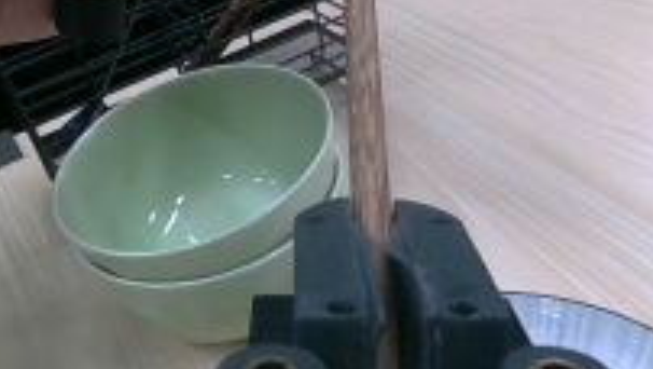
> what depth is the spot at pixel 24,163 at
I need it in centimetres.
46.9 cm.
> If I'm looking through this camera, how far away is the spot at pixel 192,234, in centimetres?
34.1 cm.
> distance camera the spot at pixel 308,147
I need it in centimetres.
32.1 cm.
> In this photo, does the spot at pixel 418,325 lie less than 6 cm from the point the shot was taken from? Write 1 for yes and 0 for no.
0
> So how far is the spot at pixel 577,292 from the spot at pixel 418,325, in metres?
0.247 m.
